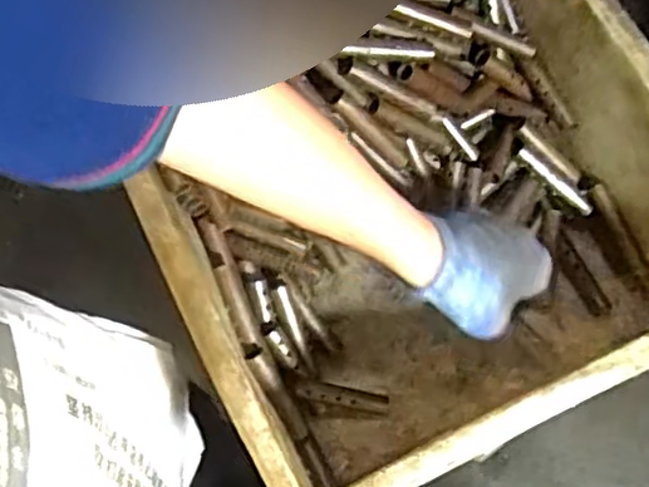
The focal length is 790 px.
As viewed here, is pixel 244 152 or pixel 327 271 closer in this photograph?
pixel 244 152

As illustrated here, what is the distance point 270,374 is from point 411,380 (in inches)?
4.88

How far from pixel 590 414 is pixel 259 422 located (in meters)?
1.018

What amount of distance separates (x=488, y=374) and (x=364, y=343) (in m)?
0.100

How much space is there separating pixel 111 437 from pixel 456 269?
22.7 cm

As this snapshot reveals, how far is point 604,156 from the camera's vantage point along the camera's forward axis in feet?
1.997

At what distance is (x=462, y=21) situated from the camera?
592 mm

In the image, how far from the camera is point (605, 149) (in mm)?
604

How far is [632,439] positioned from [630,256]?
0.787 m

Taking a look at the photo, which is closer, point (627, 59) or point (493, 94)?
point (627, 59)

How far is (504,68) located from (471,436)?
1.028 feet

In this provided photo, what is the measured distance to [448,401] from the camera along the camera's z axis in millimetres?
614

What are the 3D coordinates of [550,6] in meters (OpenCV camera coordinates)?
(0.169, -0.177, 0.590)

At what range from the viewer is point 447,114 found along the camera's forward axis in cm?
63.3

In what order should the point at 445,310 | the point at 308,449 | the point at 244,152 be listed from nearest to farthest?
the point at 244,152
the point at 445,310
the point at 308,449

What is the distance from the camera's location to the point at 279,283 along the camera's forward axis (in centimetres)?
61.7

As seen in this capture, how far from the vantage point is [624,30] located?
53.2 centimetres

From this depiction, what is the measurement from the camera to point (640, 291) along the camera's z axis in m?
0.629

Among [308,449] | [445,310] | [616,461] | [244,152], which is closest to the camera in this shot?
[244,152]

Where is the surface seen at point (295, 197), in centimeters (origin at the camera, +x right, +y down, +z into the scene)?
(-1.6, -2.6, 44.6)

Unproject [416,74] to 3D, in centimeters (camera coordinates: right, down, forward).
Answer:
(6.8, -12.5, 58.5)

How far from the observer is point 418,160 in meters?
0.631

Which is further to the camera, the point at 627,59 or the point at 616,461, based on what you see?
the point at 616,461
